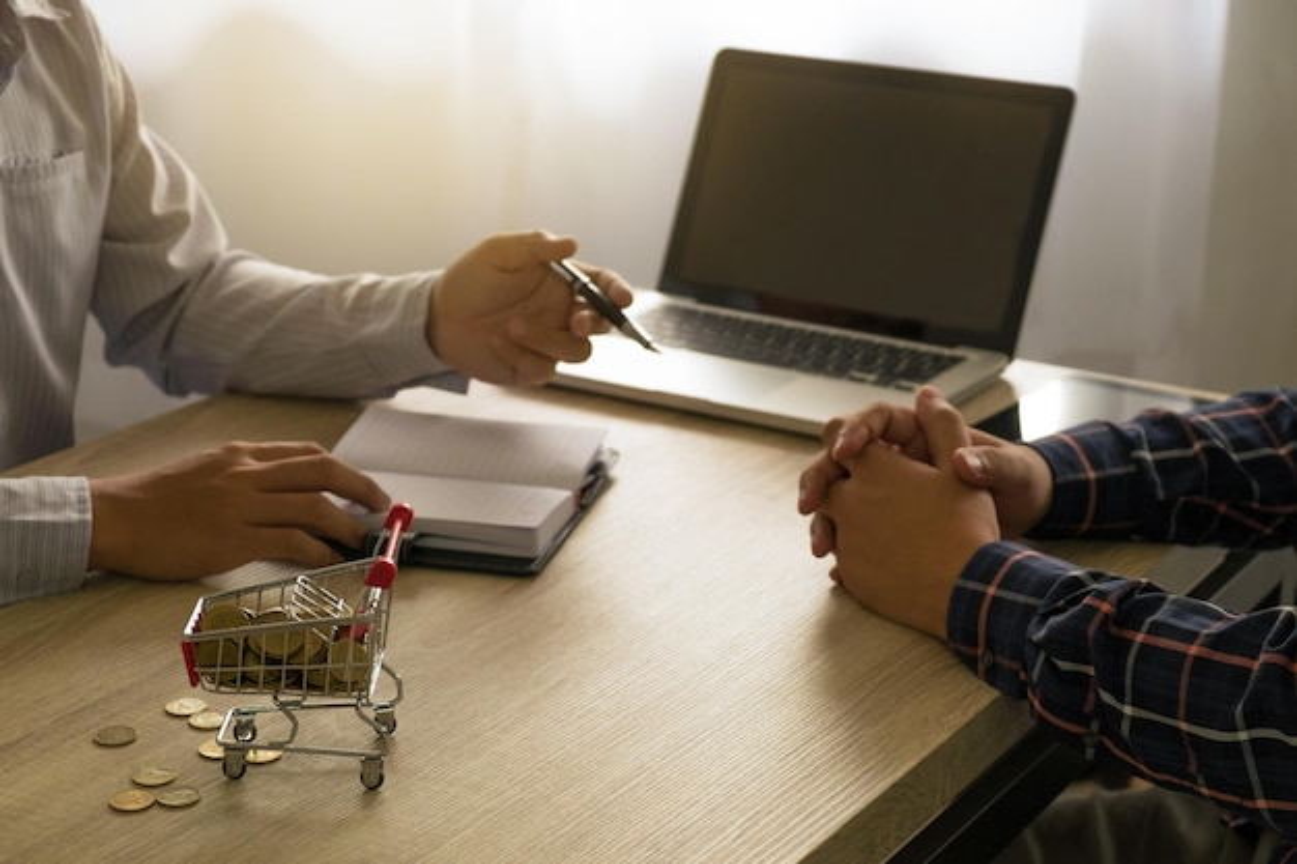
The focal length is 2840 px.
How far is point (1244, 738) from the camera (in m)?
1.456
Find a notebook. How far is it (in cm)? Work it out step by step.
Pixel: (842, 243)
Opposite edges: (577, 388), (1070, 98)
Size in pixels = √((1070 - 577)² + (388 - 98)²) = 572 px
Real size ≈ 41.1 cm
Depth = focal length × real size / size in pixels = 2840 × 41.1 / 572 = 204.1 cm
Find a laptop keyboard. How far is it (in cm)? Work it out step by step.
Pixel: (794, 349)
Opposite edges: (637, 320), (952, 365)
Size in pixels = √((952 - 637)² + (365 - 320)²) = 318 px
Real size ≈ 22.3 cm
Depth = focal length × real size / size in pixels = 2840 × 22.3 / 318 = 199.2 cm
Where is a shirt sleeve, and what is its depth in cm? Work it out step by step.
Pixel: (237, 291)
Opposite edges: (104, 212), (465, 386)
Size in pixels = √((465 - 104)² + (386 - 212)²) = 401 px
Real size ≈ 27.6 cm
Depth = focal length × real size / size in pixels = 2840 × 27.6 / 401 = 195.5 cm
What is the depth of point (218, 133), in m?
2.552
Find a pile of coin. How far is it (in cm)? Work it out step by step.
Pixel: (280, 651)
Opposite edges: (191, 639), (371, 664)
Size in pixels = √((371 - 191)² + (664 - 639)²) = 182 px
Real size ≈ 9.0 cm
Depth = focal length × real size / size in pixels = 2840 × 9.0 / 182 = 140.4 cm
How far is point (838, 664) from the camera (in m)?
1.529
